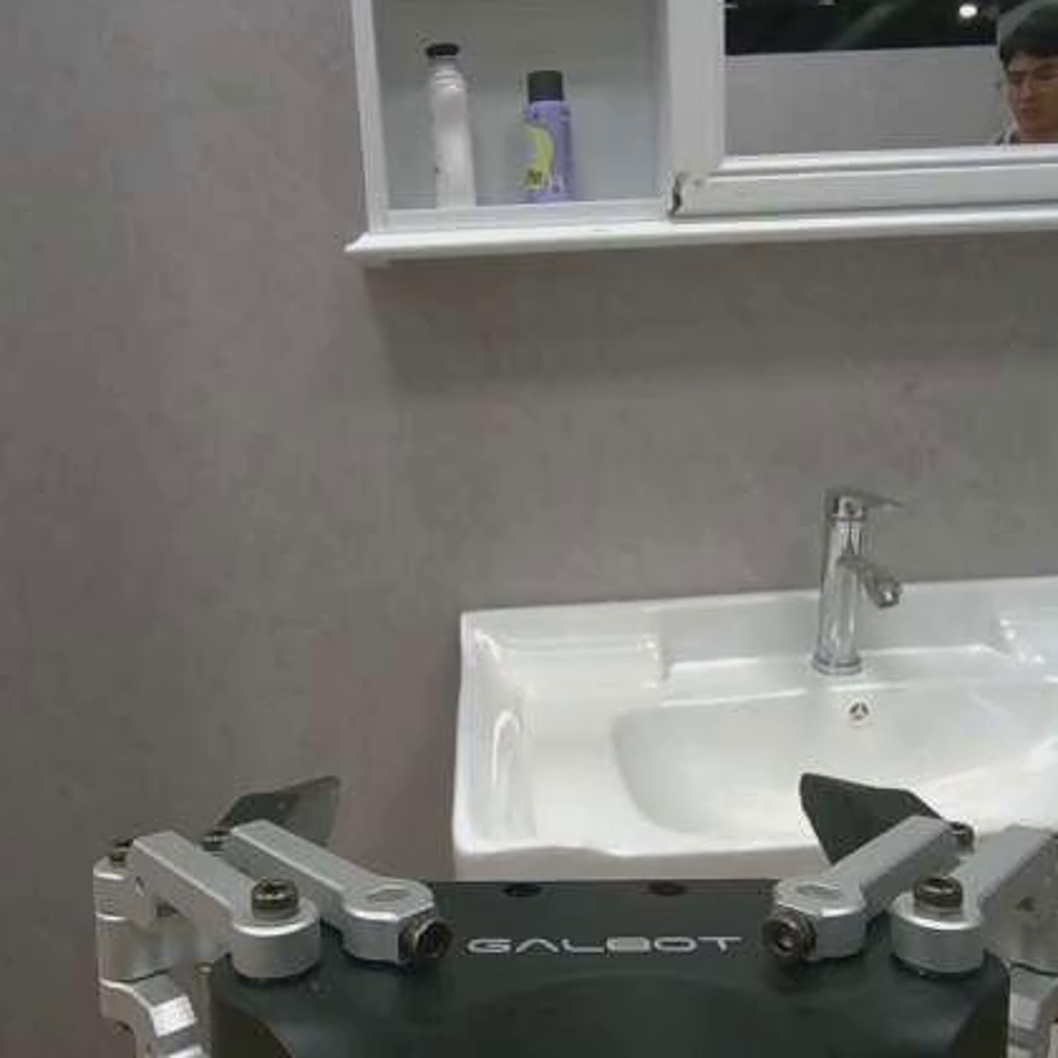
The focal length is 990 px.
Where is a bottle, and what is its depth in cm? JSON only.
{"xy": [447, 86], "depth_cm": 89.3}
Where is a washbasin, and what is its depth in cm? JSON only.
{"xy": [643, 736], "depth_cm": 94.3}
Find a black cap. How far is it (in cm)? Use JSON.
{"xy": [547, 86], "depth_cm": 90.3}
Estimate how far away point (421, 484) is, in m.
1.033
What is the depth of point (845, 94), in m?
0.899
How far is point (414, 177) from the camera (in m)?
0.961
